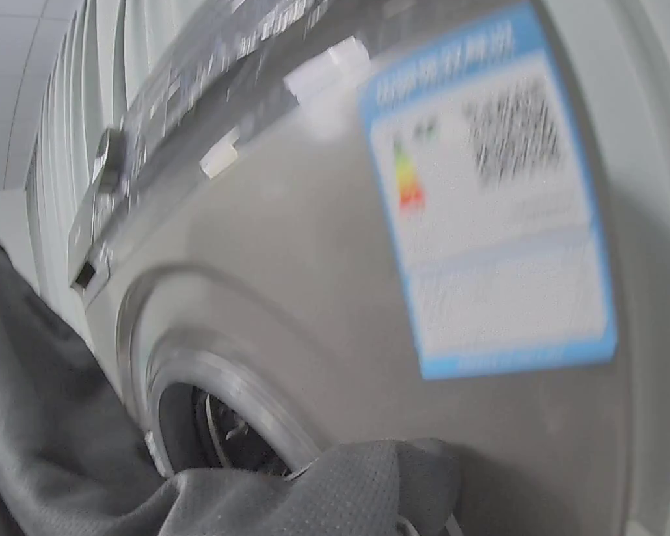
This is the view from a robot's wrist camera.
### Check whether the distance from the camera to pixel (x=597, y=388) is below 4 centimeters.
No.

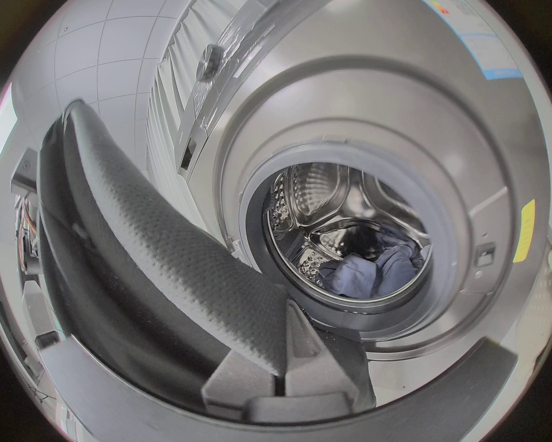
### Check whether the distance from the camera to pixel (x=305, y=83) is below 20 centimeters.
Yes.

